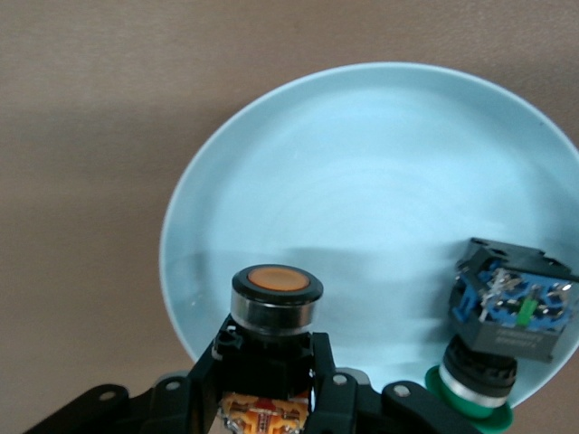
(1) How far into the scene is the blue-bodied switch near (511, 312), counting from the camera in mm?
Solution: ~132 mm
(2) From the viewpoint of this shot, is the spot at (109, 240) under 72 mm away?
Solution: no
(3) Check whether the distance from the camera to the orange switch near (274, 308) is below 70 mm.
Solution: no
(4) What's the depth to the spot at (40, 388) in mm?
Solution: ~211 mm
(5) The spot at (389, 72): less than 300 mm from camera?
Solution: yes
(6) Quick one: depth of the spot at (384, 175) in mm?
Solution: ~142 mm
